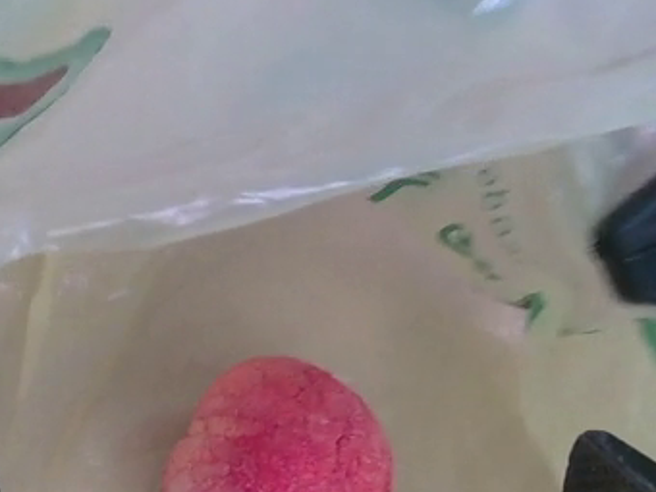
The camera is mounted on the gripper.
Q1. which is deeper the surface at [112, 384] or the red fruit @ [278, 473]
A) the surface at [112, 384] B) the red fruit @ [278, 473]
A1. A

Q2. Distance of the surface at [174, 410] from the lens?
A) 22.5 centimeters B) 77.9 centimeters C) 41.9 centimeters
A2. A

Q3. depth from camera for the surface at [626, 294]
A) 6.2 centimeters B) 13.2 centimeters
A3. B

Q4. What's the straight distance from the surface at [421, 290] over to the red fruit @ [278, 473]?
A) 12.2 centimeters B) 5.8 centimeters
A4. A

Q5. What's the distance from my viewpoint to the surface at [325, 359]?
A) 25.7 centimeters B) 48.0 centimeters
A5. A

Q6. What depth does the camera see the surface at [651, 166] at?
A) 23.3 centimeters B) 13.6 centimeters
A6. B

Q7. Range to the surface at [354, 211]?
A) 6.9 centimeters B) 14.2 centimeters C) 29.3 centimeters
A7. C

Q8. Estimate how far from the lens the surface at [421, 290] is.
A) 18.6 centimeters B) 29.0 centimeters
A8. B

